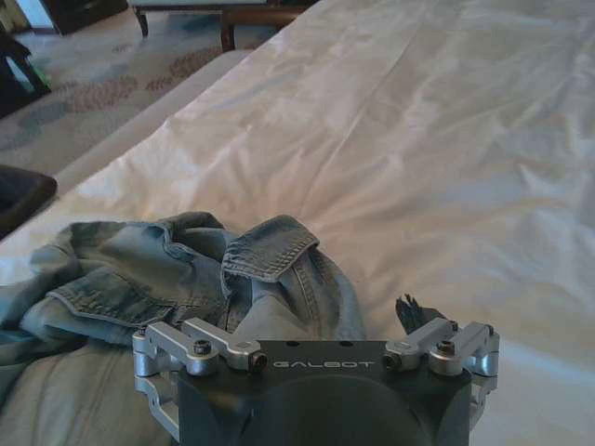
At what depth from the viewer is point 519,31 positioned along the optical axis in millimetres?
932

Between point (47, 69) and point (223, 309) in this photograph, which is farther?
point (47, 69)

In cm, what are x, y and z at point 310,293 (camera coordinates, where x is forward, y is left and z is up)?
(36.1, -1.7, -6.8)

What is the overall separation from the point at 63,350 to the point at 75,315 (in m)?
0.046

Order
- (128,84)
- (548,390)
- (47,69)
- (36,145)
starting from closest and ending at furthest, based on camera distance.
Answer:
(548,390), (36,145), (128,84), (47,69)

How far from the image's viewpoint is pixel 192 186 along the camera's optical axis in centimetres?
65.0

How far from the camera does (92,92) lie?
8.992 feet

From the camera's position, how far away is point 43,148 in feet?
7.438

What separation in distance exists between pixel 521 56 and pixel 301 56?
53.9cm

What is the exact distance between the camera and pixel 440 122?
2.199 ft

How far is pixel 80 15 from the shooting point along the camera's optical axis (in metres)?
3.943

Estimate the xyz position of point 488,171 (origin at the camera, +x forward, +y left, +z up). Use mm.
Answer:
(571, -308, 84)

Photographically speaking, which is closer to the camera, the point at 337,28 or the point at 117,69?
the point at 337,28

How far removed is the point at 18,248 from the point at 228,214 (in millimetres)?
338

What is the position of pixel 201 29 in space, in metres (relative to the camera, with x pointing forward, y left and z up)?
(3.403, 0.865, 1.841)

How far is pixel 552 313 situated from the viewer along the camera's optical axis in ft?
1.352

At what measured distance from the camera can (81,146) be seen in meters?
2.196

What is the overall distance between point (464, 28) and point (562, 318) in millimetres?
876

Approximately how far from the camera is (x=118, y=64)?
10.126 ft

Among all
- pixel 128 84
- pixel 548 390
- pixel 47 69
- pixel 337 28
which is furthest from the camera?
pixel 47 69

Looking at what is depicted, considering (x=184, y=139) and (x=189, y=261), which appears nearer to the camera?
(x=189, y=261)

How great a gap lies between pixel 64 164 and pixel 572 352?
237.3 centimetres

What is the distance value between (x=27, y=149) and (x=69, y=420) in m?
2.554
